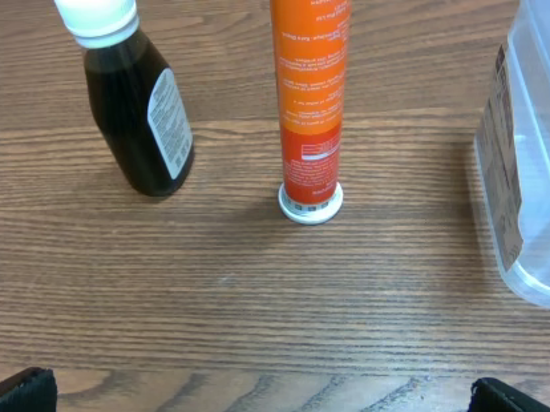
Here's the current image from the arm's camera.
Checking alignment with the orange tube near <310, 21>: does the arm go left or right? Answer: right
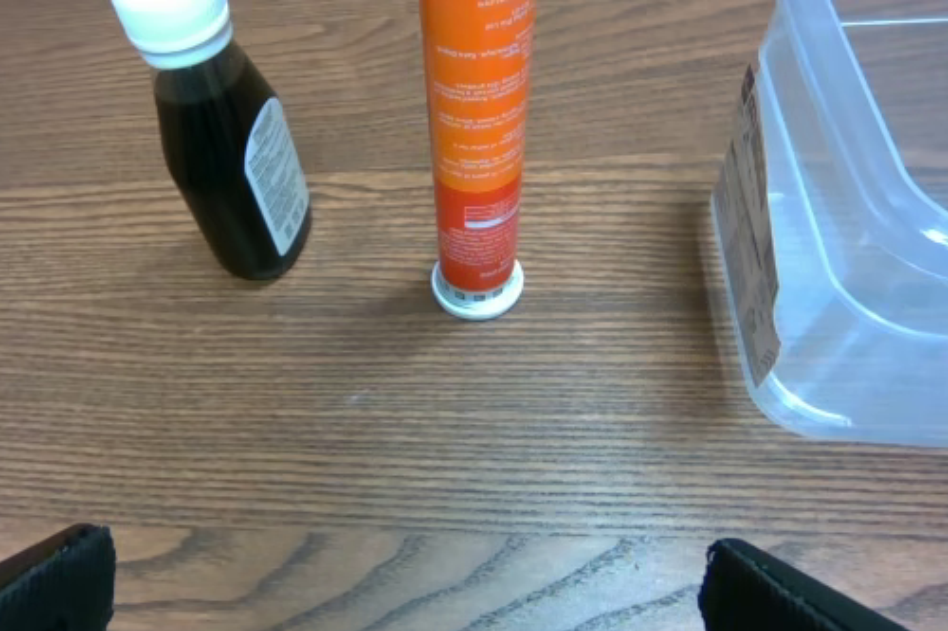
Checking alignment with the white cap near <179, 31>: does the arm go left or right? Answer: left
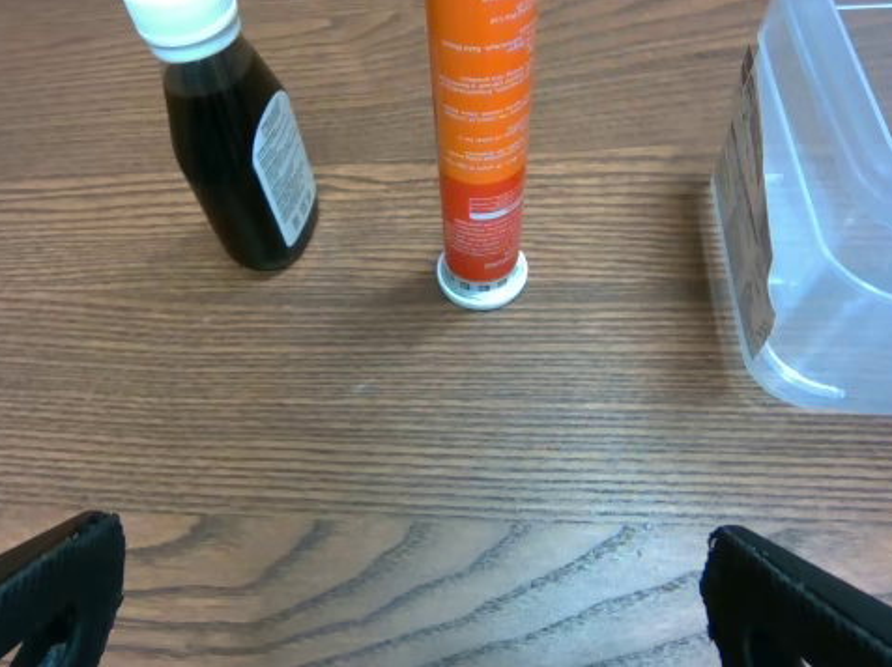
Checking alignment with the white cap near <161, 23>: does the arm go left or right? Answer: left
